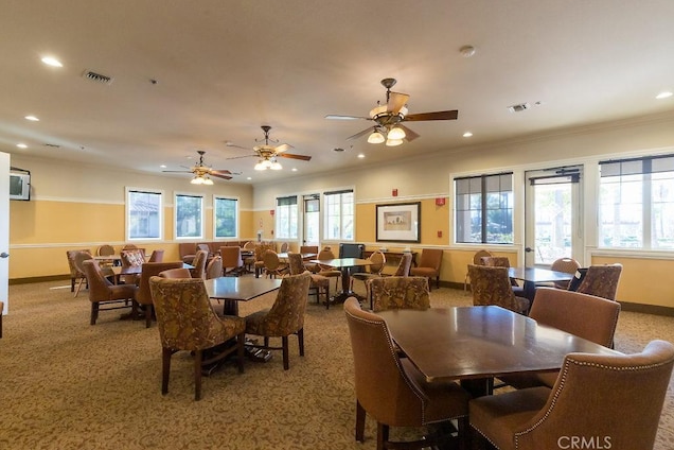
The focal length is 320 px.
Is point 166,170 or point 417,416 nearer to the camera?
point 417,416

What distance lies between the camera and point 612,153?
5.21m

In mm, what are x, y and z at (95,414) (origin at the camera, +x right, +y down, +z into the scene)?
(-1797, 1410, 2385)

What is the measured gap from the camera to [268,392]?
271 centimetres

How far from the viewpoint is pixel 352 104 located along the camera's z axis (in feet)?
14.4

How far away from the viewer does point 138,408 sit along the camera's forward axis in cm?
247

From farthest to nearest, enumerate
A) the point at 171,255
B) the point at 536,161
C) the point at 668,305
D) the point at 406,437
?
the point at 171,255 → the point at 536,161 → the point at 668,305 → the point at 406,437

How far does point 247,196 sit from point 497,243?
28.4ft

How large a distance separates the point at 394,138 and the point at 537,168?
3.86 meters

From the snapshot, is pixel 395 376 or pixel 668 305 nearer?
pixel 395 376

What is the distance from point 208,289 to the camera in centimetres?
329

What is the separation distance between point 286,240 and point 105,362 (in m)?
7.63

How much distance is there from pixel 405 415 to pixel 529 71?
372cm

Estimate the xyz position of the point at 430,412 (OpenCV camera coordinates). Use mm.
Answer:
(469, 936, 1600)

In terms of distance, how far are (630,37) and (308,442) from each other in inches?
168

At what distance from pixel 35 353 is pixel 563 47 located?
626cm

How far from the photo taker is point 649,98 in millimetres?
4221

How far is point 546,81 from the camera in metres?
3.76

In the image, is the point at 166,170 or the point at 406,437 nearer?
the point at 406,437

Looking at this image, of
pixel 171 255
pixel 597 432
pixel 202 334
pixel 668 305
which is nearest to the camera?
pixel 597 432

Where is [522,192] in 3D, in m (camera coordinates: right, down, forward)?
(3.56, -0.62, 6.13)

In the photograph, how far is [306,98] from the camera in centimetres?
417

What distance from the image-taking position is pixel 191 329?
8.45ft
